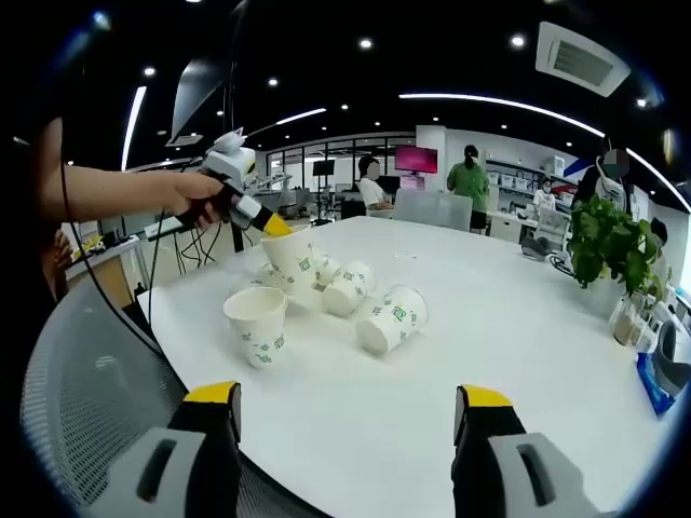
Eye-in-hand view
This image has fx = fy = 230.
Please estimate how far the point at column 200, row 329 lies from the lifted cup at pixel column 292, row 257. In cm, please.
approx 20.2 cm
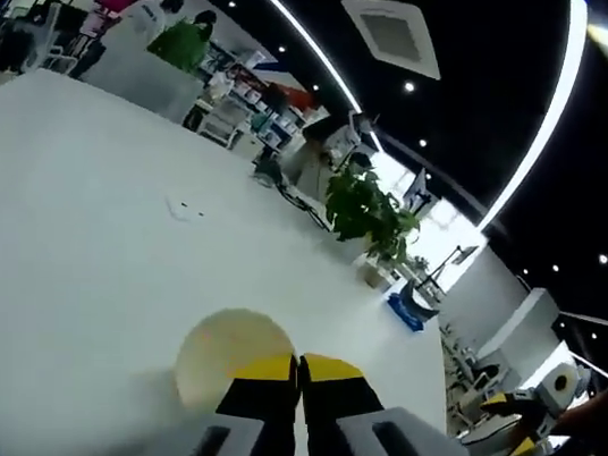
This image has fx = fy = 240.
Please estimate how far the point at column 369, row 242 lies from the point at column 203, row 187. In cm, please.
approx 55.7 cm
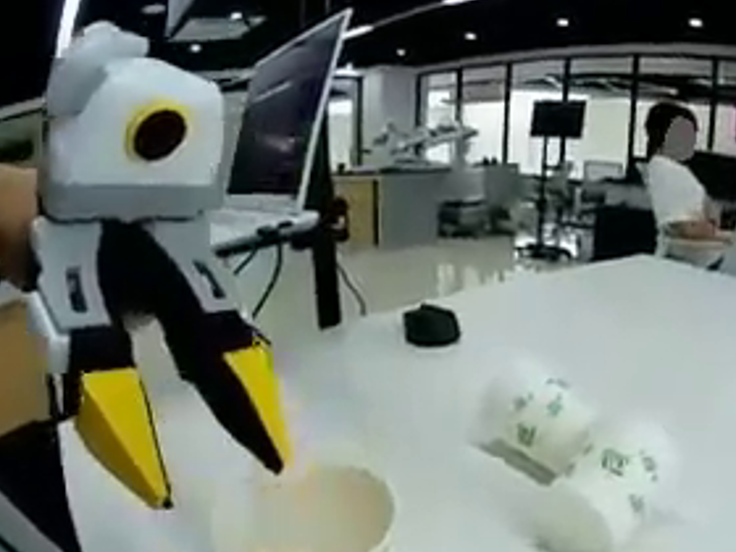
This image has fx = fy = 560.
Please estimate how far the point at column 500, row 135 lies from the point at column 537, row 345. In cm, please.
approx 547.3 cm
